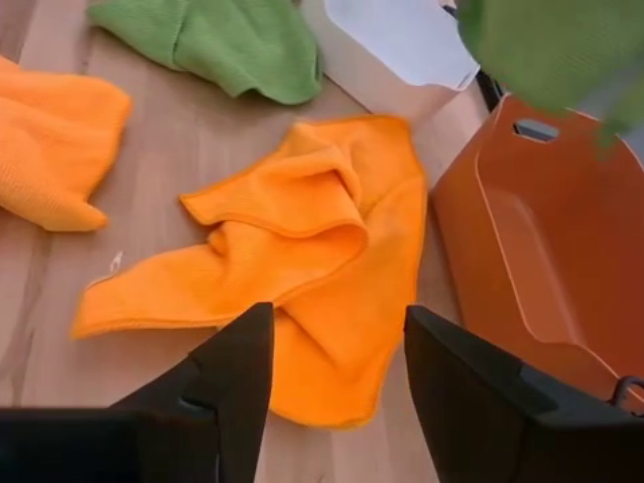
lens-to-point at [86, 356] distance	245 mm
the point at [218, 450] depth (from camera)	57 mm
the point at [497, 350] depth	80 mm
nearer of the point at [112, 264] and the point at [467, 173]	The point at [112, 264]
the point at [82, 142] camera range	274 mm
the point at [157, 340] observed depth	268 mm
